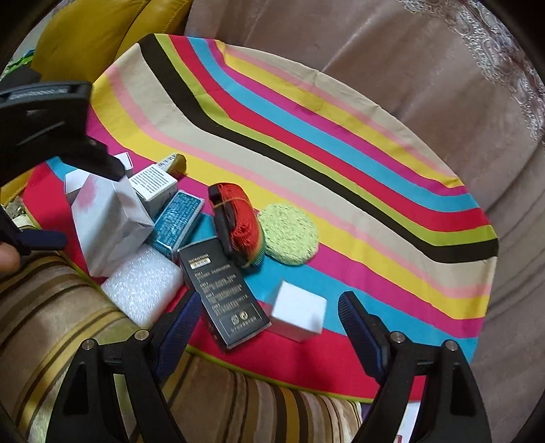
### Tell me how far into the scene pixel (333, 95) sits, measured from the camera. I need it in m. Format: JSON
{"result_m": 0.43}

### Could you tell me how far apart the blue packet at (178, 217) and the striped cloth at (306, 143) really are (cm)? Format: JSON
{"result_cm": 35}

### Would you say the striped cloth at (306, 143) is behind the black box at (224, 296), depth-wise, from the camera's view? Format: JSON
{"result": true}

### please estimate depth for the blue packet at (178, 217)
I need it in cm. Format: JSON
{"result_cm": 18}

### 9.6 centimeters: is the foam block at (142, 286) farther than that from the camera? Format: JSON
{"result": true}

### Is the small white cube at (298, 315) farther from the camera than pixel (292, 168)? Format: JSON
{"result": false}

